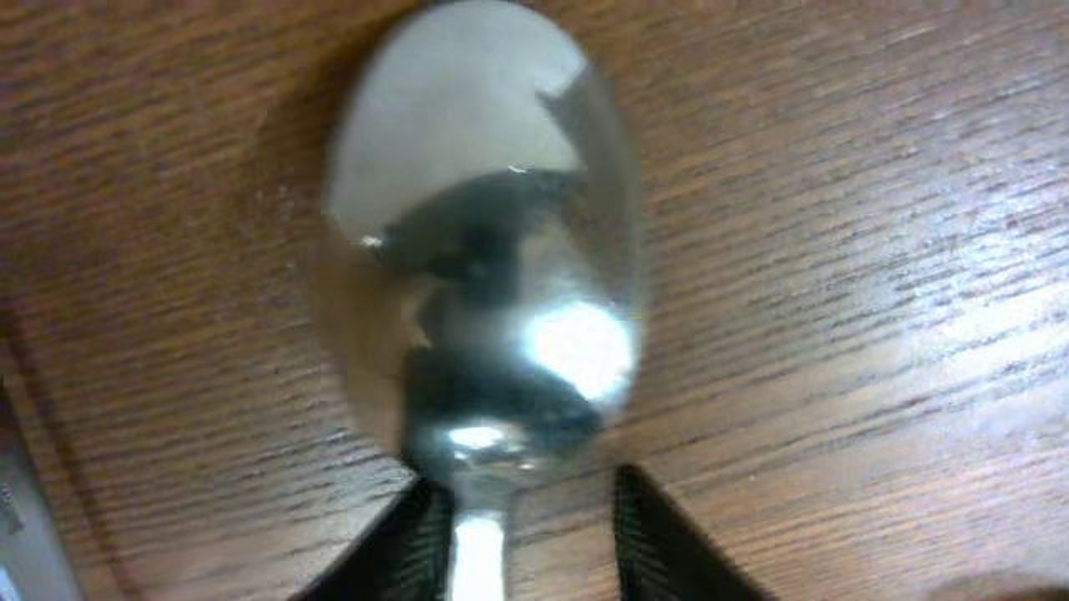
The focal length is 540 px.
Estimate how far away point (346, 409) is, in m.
0.093
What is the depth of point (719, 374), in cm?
9.3
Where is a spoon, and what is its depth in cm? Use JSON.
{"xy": [485, 192], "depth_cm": 7.1}
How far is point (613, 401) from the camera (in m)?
0.091
